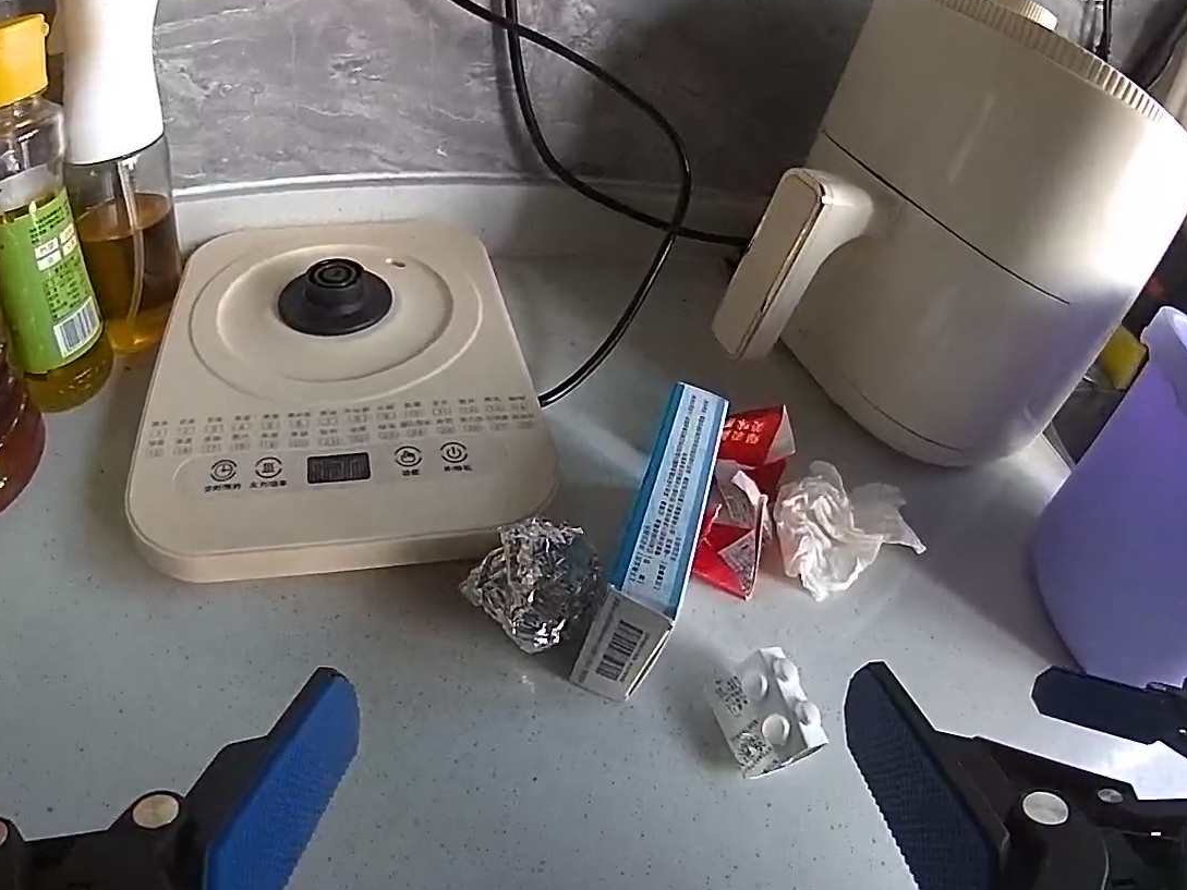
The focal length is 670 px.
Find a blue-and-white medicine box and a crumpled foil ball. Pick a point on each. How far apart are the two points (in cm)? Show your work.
Blue-and-white medicine box: pixel (656, 527), depth ≈ 20.5 cm
Crumpled foil ball: pixel (536, 587), depth ≈ 21.0 cm
Offset in the image plane ≈ 4.2 cm
Depth offset = 21.0 - 20.5 = 0.5 cm
Distance = √(offset in the image plane² + depth offset²) = √(4.2² + 0.5²) = 4.2 cm
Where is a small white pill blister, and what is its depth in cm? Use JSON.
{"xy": [768, 712], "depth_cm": 21.9}
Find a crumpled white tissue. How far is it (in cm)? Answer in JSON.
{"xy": [839, 527], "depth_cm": 29.8}
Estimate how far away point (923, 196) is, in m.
0.281
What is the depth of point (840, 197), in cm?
28.1
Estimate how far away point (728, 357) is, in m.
0.389
